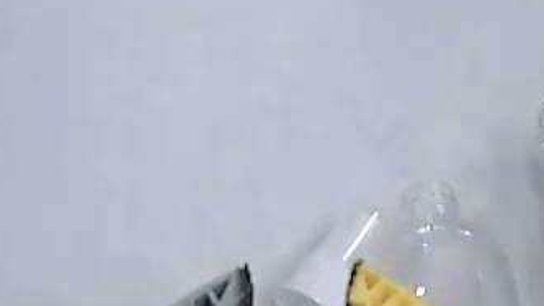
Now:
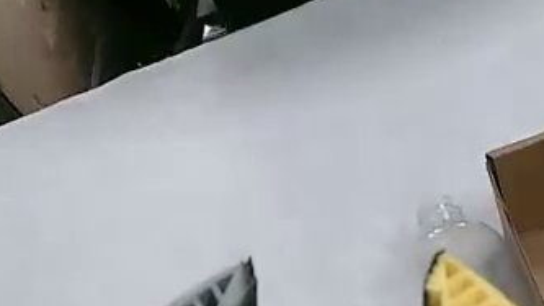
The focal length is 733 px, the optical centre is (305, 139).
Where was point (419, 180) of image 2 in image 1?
out of view
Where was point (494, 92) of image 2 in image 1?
out of view
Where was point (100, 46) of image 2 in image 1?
out of view
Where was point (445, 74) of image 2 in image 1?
out of view
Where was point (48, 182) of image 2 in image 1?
out of view
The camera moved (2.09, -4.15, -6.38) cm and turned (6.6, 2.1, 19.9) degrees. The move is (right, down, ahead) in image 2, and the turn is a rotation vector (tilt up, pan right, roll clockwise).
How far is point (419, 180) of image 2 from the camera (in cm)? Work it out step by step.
In image 1: out of view, so can't triangulate
Depth by eye ~ 36.7 cm
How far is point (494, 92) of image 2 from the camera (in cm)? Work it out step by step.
In image 1: out of view, so can't triangulate
Depth by eye ~ 39.6 cm
